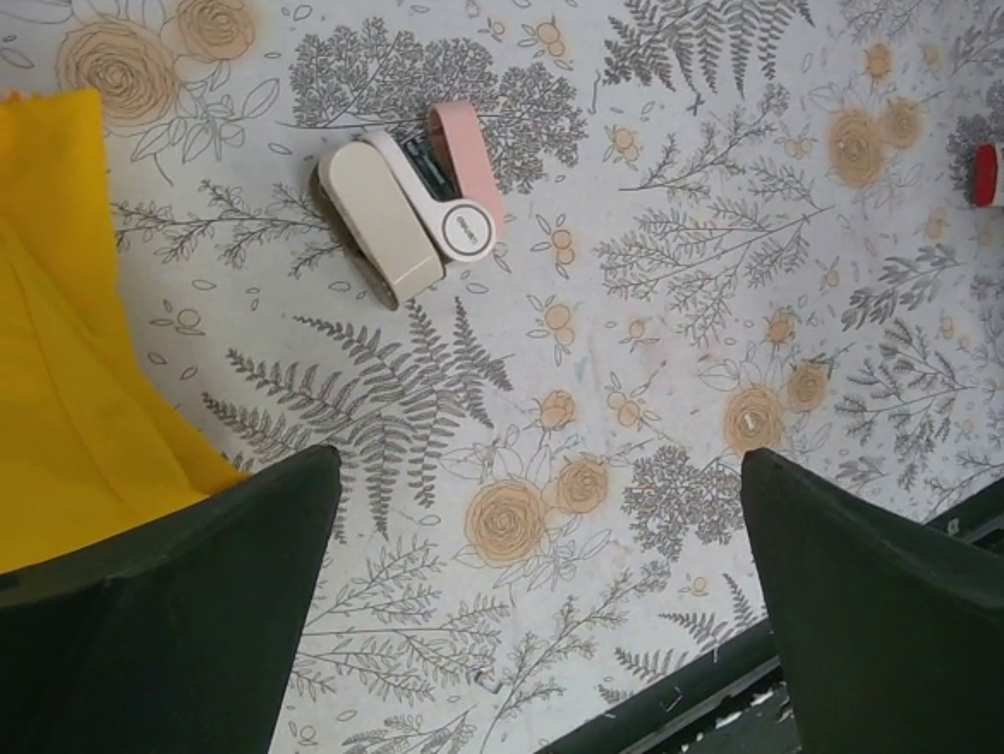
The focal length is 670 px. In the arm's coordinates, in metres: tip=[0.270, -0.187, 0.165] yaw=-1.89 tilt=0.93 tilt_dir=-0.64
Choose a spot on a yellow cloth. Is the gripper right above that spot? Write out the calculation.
Yellow cloth: pixel (100, 459)
Spot straight below the gripper: (403, 414)
Offset right in the image ~ -0.099 m
Offset up in the image ~ -0.004 m
Image right, in the arm's axes = (cos(yaw), sin(yaw)) = (cos(-1.89), sin(-1.89)) = (-0.314, -0.949)
Image up, in the arm's axes = (-sin(yaw), cos(yaw)) = (0.949, -0.314)
Move = offset right * image right + offset up * image up = -0.099 * (-0.314, -0.949) + (-0.004) * (0.949, -0.314) = (0.027, 0.095) m
New position = tip + move = (0.270, -0.187) + (0.027, 0.095) = (0.297, -0.092) m
Length of the move = sqrt(0.027**2 + 0.095**2) = 0.099 m
Lined up (within 0.02 m)? 0.099 >= 0.02, so no
